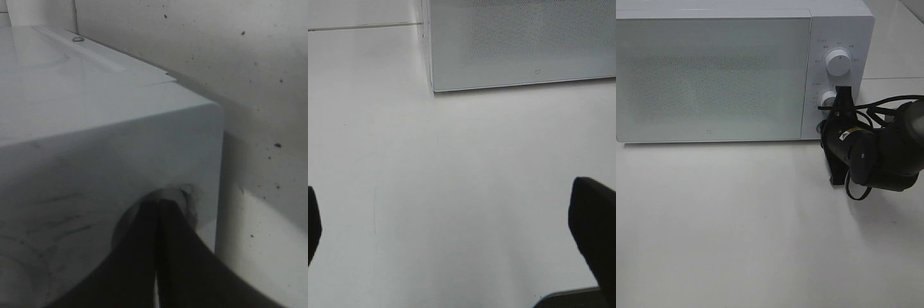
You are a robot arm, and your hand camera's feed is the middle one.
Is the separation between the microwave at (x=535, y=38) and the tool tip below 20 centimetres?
nope
